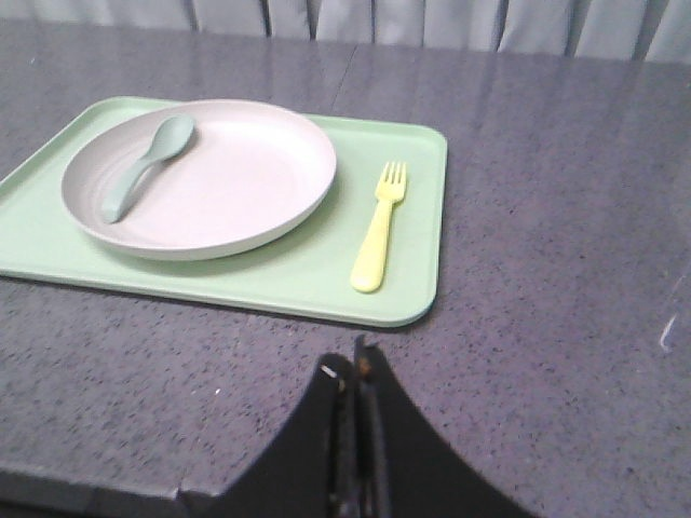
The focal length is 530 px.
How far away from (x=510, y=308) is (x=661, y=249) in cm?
14.2

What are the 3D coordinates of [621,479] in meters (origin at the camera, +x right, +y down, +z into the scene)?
(0.138, 0.118, 0.270)

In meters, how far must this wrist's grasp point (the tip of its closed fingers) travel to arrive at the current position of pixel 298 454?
0.043

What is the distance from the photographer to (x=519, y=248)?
41.0 centimetres

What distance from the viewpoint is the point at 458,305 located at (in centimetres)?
36.4

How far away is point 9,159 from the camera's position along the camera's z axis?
20.48 inches

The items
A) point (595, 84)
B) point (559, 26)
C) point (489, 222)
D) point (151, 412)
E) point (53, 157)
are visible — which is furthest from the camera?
point (559, 26)

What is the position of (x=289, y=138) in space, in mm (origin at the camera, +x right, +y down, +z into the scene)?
(-59, -108, 525)

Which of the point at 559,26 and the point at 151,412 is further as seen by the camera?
the point at 559,26

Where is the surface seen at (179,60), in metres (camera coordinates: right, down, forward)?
(-0.226, -0.248, 0.708)

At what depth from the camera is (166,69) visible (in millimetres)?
686

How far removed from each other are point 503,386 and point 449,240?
138 mm

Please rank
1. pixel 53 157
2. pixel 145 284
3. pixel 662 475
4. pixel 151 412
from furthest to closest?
pixel 53 157 > pixel 145 284 > pixel 151 412 > pixel 662 475

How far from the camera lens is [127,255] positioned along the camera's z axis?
0.406 meters

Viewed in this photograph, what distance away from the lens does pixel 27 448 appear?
287mm

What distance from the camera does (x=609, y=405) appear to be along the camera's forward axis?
304mm

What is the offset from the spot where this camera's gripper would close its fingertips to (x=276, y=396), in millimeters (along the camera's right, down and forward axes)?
(-43, 55, 193)

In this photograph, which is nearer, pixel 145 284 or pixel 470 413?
pixel 470 413

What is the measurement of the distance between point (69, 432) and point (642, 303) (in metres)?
0.367

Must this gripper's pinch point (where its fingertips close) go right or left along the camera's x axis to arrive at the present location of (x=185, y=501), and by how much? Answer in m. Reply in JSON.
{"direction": "left", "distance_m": 0.085}

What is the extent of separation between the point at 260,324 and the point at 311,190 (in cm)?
15.2

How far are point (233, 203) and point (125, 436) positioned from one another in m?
0.216

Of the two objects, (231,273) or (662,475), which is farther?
(231,273)

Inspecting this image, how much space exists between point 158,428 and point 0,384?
0.349ft

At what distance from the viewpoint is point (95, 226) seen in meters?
0.427

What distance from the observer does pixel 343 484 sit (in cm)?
7.1

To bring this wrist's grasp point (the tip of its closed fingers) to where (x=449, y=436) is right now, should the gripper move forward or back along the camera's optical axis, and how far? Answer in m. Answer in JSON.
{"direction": "forward", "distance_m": 0.172}
